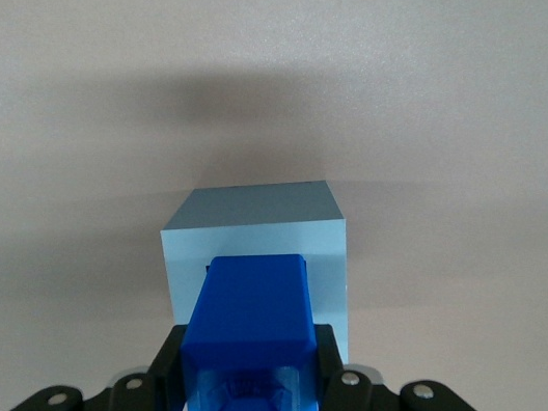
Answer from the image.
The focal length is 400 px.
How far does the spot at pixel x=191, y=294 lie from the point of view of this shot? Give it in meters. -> 0.204 meters
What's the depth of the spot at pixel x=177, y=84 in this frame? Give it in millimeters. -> 249 millimeters
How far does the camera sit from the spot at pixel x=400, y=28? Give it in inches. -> 9.4 inches
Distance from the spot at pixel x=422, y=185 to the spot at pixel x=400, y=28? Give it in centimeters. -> 10.1 centimeters
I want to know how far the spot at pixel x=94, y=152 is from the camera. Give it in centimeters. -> 26.1 centimeters
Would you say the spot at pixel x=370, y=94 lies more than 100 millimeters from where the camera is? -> yes
